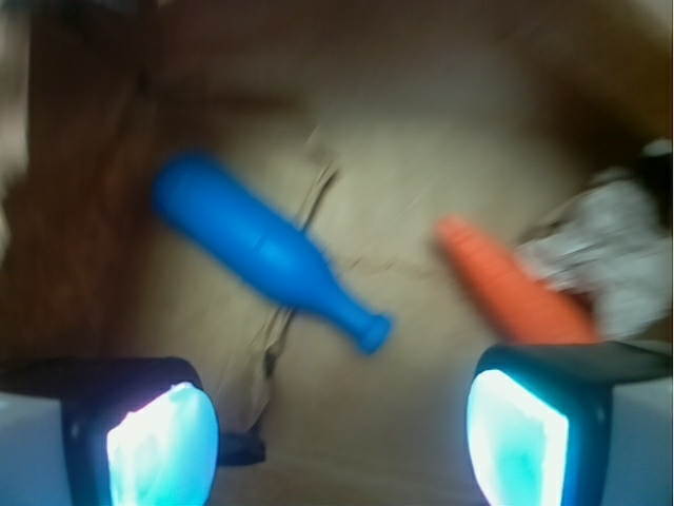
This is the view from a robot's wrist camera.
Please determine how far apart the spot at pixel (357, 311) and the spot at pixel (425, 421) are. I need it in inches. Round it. 3 inches.
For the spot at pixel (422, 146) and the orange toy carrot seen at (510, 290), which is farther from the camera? The spot at pixel (422, 146).
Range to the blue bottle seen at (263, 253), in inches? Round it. 5 inches.
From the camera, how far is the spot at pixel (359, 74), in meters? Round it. 0.16 meters.
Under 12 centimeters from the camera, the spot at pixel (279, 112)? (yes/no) No.
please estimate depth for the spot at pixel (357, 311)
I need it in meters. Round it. 0.14 meters.
